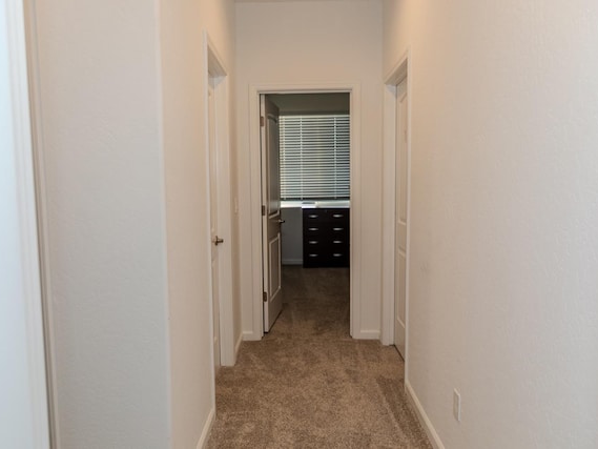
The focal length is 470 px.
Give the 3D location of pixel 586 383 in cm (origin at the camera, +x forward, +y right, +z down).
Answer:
(108, 66, 36)

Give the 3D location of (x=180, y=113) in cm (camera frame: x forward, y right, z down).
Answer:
(191, -49, -46)

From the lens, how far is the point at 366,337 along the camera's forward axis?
12.7 feet

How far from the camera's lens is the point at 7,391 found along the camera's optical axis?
59cm

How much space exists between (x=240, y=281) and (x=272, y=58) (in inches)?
70.1

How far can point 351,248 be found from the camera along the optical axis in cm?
383

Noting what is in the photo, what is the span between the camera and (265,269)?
3926 millimetres

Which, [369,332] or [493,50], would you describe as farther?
[369,332]

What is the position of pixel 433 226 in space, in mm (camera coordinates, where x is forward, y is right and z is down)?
(2284, 653, 10)

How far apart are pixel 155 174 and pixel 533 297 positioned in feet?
4.16

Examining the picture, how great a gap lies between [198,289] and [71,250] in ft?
2.21

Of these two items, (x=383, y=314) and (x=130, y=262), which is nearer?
(x=130, y=262)

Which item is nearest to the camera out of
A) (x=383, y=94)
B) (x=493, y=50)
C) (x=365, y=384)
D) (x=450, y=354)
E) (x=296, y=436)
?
(x=493, y=50)

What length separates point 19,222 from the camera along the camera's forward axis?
60 centimetres

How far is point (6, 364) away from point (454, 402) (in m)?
1.83

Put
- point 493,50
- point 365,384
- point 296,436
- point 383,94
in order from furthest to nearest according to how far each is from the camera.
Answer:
1. point 383,94
2. point 365,384
3. point 296,436
4. point 493,50

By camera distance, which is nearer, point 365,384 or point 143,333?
point 143,333

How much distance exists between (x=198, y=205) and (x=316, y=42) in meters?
2.07

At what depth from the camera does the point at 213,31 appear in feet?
8.93

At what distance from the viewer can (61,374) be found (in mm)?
1705

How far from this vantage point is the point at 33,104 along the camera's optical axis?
1501 millimetres

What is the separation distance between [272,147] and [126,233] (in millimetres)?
2668

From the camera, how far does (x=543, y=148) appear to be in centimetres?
125
